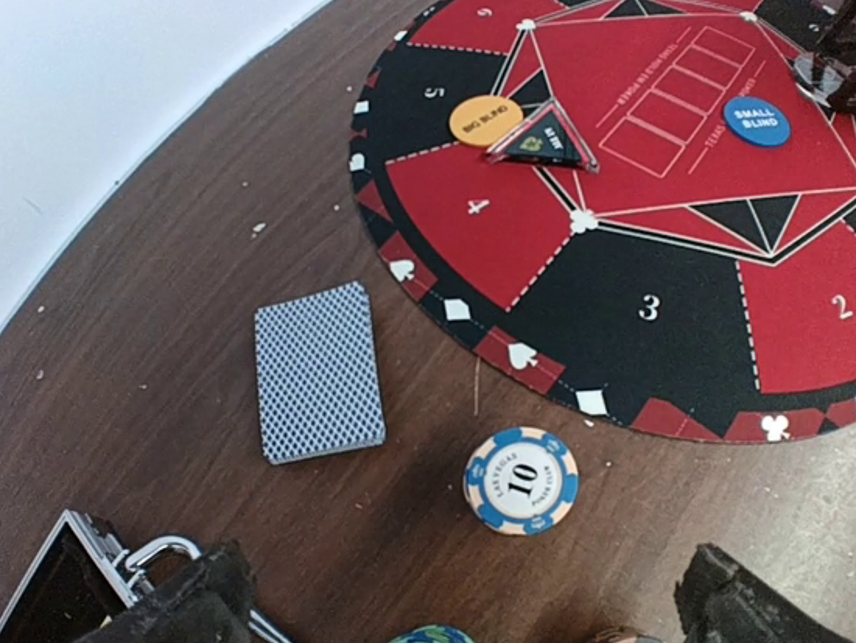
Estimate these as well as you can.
**Question:** Report the distance the blue button seen at column 754, row 120 lies ahead of the fingertips along the gripper's heading.
**Answer:** 27.1cm

**Question:** Operator check: the blue button seen at column 754, row 120 left or right of TCP?
**Answer:** right

**Question:** If the end effector travels 29cm straight along where it's pointed, does it stop short of the lattice-backed rectangular card deck seen at column 315, row 354?
**Answer:** nope

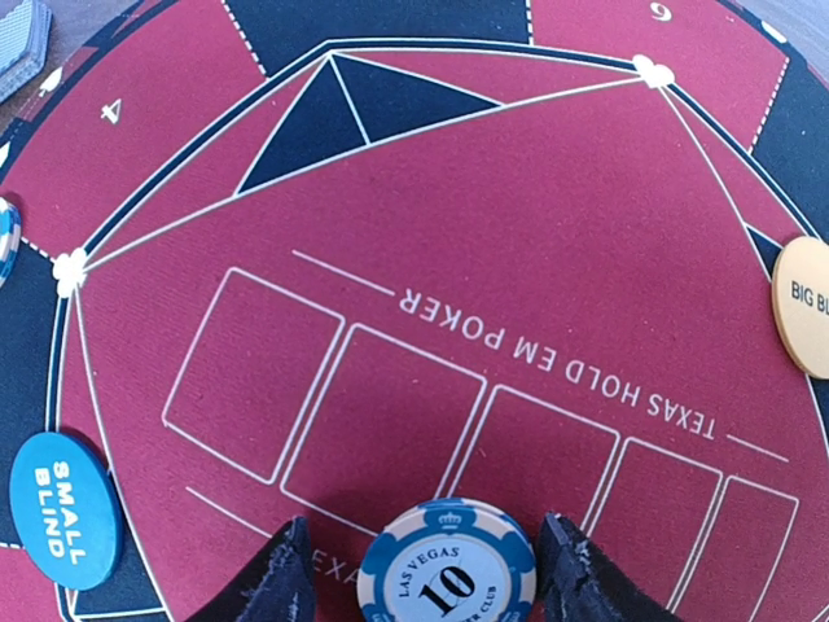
**Question:** Operator check: the blue disc seen at column 65, row 502 left or right of TCP?
**Answer:** left

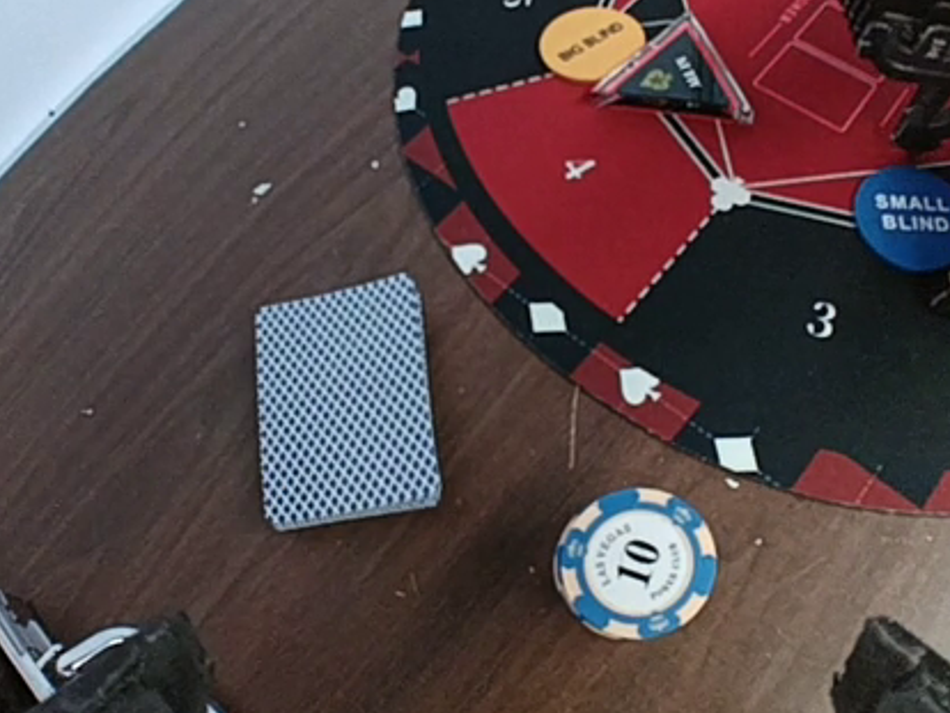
**Question:** Operator check: the blue button seen at column 914, row 218 left or right of TCP?
**Answer:** right

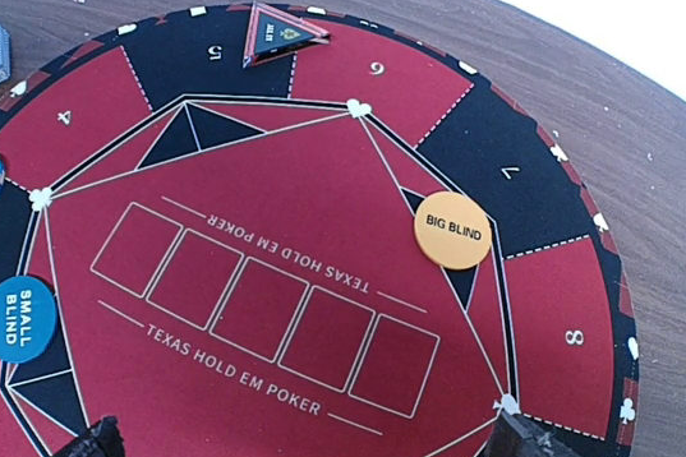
**Question:** Operator check: the blue disc seen at column 21, row 309 left or right of TCP?
**Answer:** left

